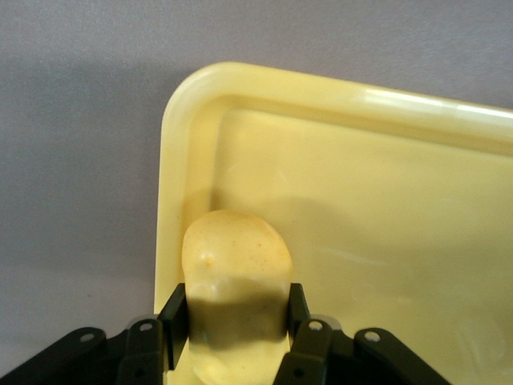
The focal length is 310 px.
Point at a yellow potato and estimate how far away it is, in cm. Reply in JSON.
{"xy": [237, 261], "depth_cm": 13.6}
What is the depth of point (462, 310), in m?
0.209
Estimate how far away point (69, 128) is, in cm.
19.6
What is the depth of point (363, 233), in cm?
19.9
